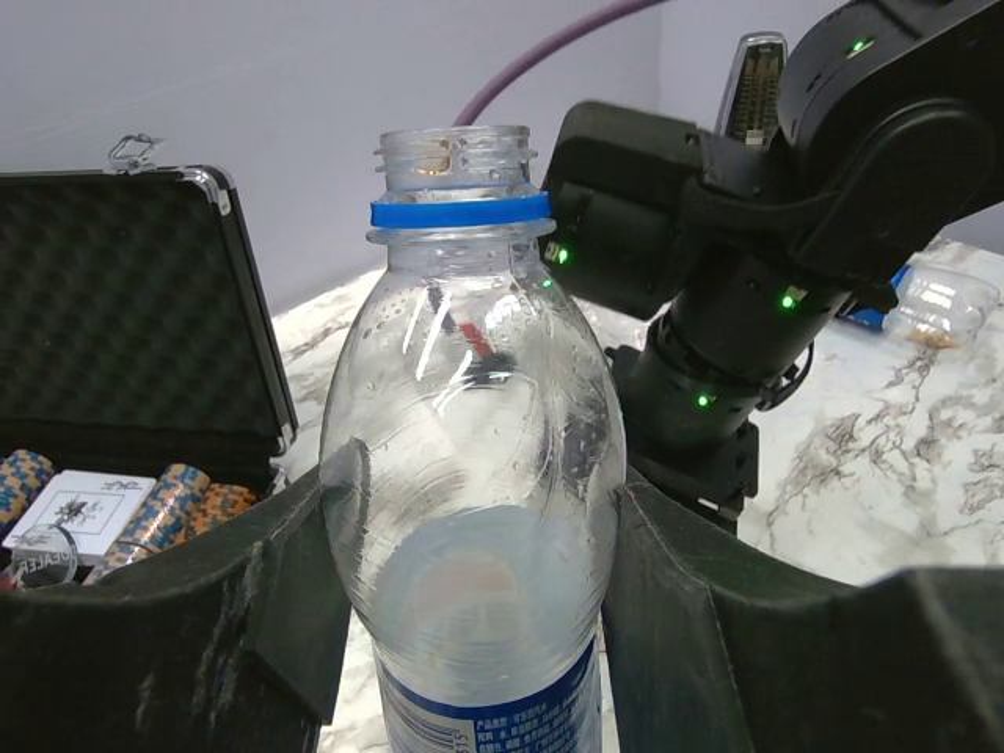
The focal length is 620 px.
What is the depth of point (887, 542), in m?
0.393
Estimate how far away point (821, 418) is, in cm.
47.7
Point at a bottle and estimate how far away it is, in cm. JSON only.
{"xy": [476, 463], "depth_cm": 9.4}
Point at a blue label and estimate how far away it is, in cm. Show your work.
Pixel: (556, 720)
Edges: (384, 716), (600, 696)
Size in the image = √((600 − 384)² + (716 − 696)²) = 217 px
Physical size ≈ 4.3 cm
Depth = focal length × physical size / size in the image = 620 × 4.3 / 217 = 12.3 cm
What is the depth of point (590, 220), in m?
0.219
